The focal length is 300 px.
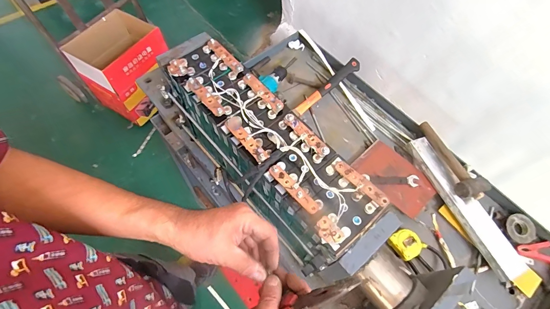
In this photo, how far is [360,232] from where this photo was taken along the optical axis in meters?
0.495

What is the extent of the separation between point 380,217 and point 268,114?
0.277 meters

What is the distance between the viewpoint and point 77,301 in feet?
0.768

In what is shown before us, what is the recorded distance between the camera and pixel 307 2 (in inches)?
65.33

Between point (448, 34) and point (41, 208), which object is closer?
point (41, 208)

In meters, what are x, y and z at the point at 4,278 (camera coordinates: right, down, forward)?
(-0.181, 0.083, 0.203)

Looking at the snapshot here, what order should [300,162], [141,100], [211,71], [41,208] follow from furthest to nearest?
[141,100]
[211,71]
[300,162]
[41,208]

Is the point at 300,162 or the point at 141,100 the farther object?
the point at 141,100

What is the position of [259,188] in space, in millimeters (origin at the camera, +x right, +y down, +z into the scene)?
(-29, 65, 582)

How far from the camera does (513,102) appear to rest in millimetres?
1088

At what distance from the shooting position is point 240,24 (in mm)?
2410

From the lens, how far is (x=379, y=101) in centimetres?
100.8

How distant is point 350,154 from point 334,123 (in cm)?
11.1

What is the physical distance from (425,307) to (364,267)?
10.9cm

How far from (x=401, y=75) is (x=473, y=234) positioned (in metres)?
0.883

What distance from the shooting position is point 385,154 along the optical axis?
86.9 centimetres

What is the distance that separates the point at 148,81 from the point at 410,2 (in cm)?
112.2

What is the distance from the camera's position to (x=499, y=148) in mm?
1205

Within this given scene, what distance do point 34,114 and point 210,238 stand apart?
216.1 cm

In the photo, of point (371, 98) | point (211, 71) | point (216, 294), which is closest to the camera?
point (211, 71)

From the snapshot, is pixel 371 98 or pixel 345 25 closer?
pixel 371 98

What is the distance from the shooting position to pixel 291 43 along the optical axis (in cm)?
108.1

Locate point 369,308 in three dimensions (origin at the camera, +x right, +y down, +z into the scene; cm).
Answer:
(20.0, 32.6, 63.7)
